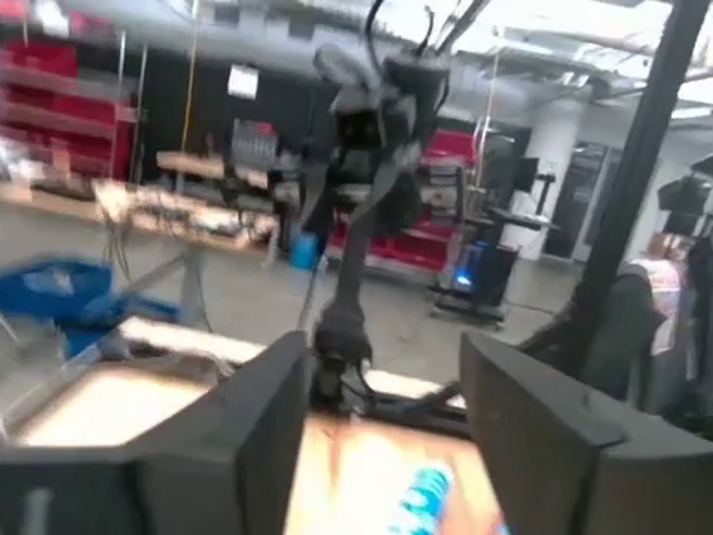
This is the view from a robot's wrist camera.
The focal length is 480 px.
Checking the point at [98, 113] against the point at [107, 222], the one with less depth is the point at [107, 222].
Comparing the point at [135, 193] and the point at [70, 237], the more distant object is the point at [70, 237].
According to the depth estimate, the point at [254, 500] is 6 cm from the camera.
